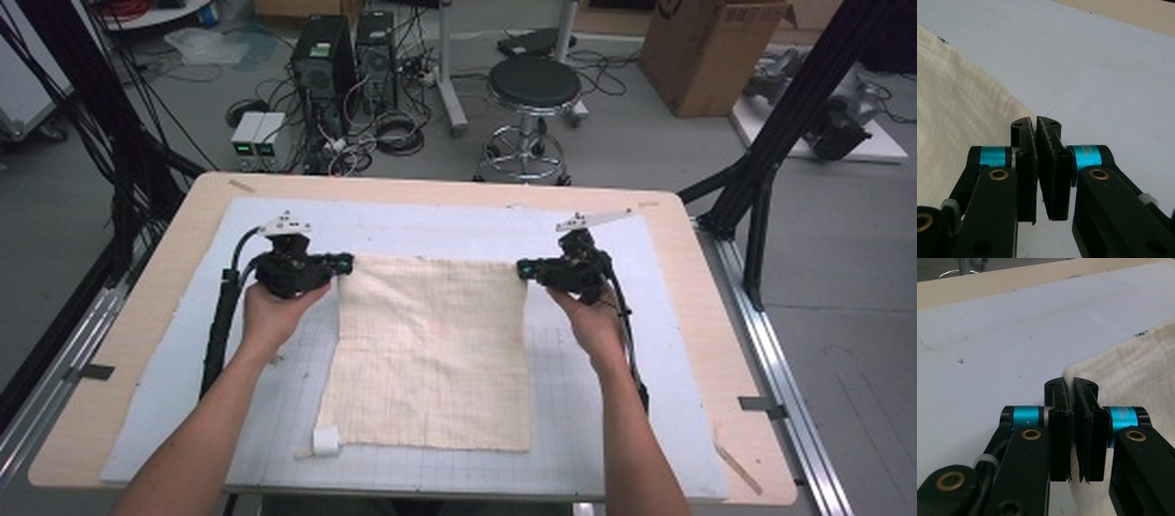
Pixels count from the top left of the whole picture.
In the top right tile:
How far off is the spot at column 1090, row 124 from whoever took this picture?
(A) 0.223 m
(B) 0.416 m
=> (A) 0.223 m
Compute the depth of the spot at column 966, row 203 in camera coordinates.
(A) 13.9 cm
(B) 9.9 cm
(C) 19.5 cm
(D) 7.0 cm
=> (D) 7.0 cm
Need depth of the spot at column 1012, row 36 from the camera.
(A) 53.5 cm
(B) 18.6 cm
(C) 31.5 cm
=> (C) 31.5 cm
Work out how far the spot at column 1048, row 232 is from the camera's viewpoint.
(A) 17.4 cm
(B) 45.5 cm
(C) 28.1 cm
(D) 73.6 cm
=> (A) 17.4 cm
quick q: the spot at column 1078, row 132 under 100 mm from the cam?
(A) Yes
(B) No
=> (B) No
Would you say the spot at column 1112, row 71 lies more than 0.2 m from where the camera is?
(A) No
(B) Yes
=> (B) Yes
